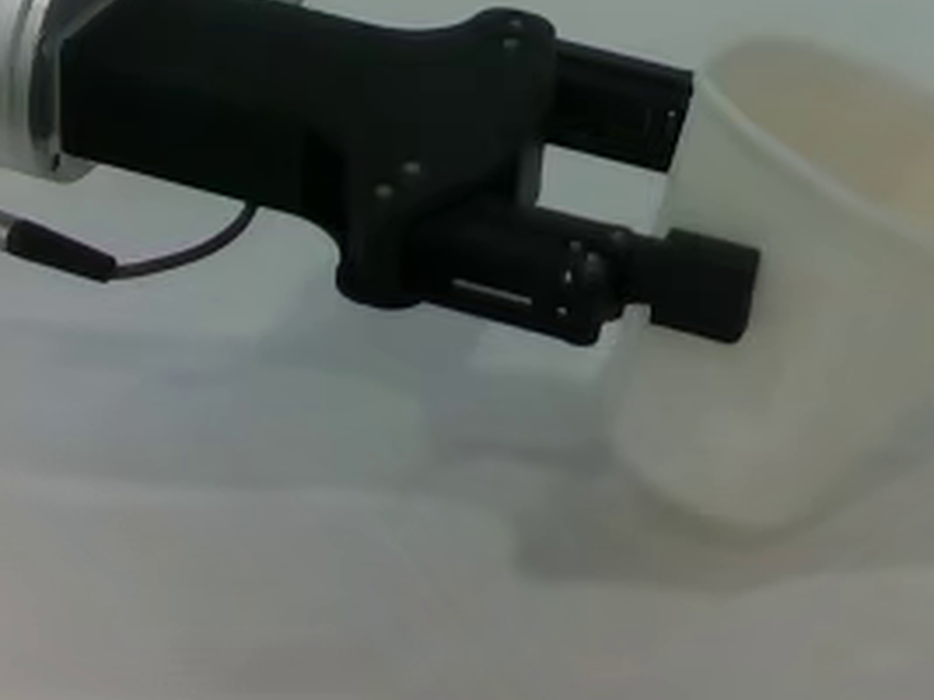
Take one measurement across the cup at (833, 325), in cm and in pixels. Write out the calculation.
True size ~ 10.1 cm
Opposite edges: (774, 530), (905, 80)
Apparent size = sqrt((905 - 774)**2 + (530 - 80)**2) = 469 px
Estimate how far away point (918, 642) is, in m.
0.423
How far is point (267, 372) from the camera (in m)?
0.544
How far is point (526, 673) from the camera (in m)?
0.430
